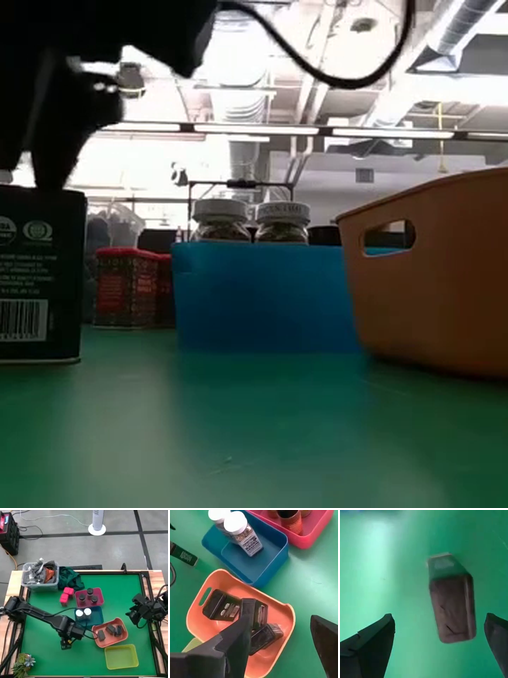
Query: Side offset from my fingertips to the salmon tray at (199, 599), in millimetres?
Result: left: 155
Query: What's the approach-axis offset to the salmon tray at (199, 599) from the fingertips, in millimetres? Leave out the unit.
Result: 202
